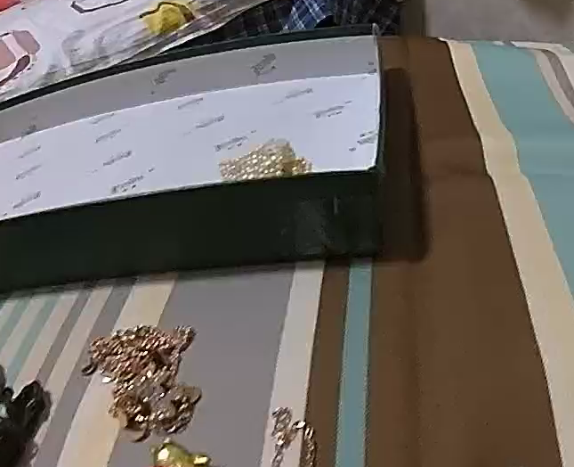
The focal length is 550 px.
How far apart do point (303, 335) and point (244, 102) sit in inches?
8.53

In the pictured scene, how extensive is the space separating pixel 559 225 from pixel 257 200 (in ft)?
0.368

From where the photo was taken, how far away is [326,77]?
36.2 centimetres

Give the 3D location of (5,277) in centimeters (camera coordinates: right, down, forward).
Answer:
(-12.5, 1.3, 21.9)

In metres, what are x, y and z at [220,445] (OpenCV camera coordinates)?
(-0.019, 0.056, 0.139)

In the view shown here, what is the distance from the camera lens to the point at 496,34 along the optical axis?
2.902ft

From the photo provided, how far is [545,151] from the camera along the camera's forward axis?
0.783 ft

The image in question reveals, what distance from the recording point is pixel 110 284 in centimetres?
21.2

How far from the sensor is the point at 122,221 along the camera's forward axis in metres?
0.195

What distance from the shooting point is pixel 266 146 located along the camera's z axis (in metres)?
0.246

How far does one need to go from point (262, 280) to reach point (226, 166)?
0.261 ft

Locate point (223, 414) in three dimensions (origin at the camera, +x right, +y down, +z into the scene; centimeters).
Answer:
(-1.9, 5.0, 14.7)

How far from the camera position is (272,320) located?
0.176 metres

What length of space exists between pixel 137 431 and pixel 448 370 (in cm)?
9.2

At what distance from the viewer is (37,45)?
2.495 ft

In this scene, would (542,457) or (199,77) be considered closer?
(542,457)

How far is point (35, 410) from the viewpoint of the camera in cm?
15.9

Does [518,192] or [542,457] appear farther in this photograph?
[518,192]

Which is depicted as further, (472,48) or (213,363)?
(472,48)

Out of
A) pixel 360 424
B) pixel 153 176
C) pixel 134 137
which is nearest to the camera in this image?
pixel 360 424

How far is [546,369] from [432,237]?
0.234ft

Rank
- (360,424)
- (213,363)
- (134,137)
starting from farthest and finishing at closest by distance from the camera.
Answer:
(134,137) > (213,363) > (360,424)

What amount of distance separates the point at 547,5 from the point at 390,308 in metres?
0.821
